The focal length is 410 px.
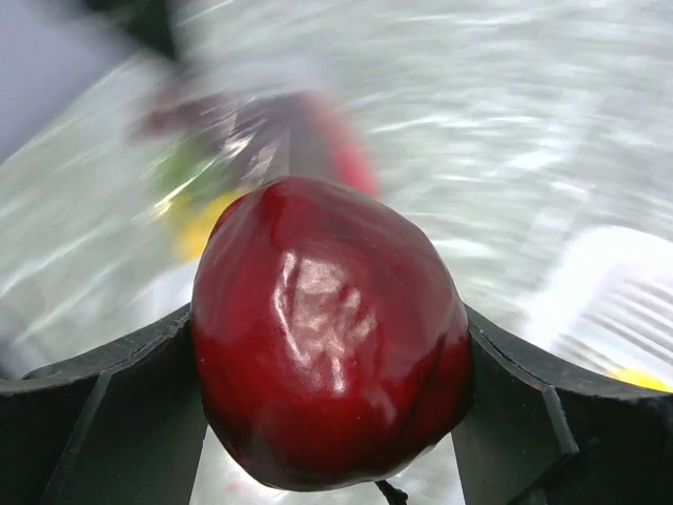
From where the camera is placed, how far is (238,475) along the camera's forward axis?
31.8cm

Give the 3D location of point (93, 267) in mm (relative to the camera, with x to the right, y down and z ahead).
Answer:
(-240, 17, 391)

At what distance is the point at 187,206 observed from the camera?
1.350 ft

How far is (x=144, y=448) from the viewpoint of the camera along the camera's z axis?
0.09 m

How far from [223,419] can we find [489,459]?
0.193 ft

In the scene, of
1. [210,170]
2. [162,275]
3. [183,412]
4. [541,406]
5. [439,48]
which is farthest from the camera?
[439,48]

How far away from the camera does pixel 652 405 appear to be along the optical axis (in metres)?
0.04

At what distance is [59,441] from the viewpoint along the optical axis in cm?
6.2

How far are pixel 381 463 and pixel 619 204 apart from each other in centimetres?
40.6

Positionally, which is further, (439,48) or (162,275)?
(439,48)

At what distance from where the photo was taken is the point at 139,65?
48.8 centimetres

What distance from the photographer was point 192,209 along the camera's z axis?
40.9 centimetres

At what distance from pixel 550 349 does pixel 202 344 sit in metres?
0.33

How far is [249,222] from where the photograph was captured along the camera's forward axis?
98 mm

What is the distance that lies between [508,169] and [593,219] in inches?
3.57

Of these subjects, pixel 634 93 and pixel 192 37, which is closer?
pixel 634 93

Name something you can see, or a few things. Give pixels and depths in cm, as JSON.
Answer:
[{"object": "dark red apple", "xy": [327, 337], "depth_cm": 8.2}]

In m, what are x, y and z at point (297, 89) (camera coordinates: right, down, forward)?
(-0.054, -0.179, 0.462)
